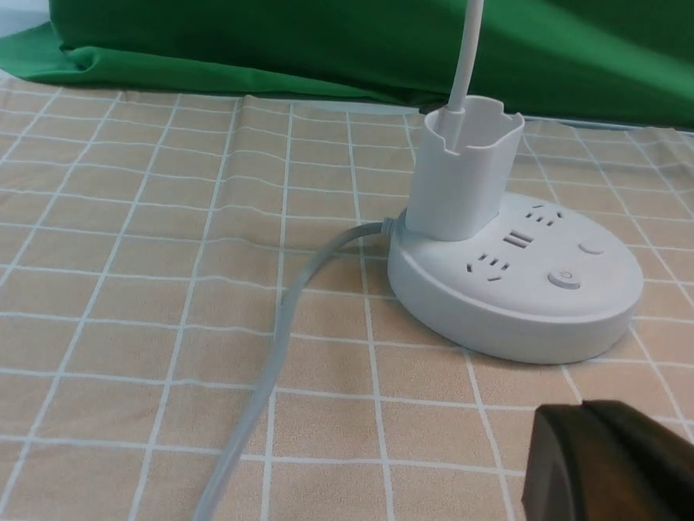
how about pixel (x=402, y=437), is it farther than 70 centimeters from the camera
Yes or no?
No.
Give the depth of pixel (x=199, y=239) relative to the camera. [centimetres]
40.9
i need the depth for pixel (x=658, y=74)
[centimetres]
60.0
How far apart, point to point, are pixel (x=189, y=361) and pixel (x=229, y=434) (centimetres)?
4.8
